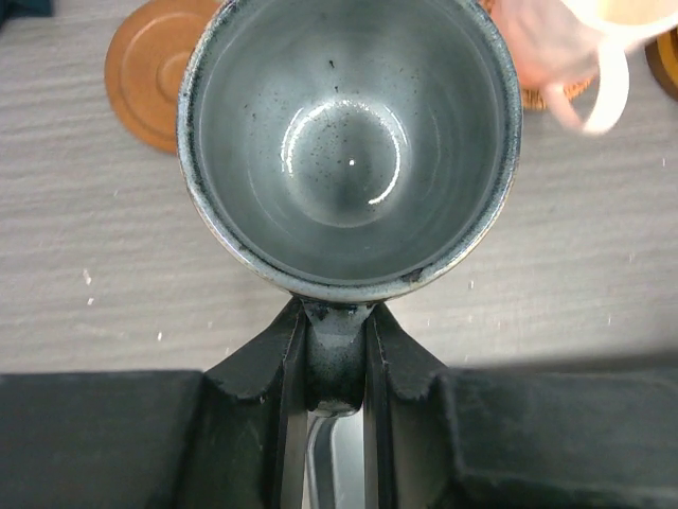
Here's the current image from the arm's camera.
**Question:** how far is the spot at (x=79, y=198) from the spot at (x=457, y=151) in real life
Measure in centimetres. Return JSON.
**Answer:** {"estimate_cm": 28.2}

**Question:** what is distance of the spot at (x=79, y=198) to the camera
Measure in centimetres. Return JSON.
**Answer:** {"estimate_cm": 29.3}

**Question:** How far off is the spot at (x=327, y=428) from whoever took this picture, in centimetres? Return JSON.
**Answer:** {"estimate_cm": 28.9}

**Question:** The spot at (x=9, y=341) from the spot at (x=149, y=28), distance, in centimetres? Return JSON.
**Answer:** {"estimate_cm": 24.3}

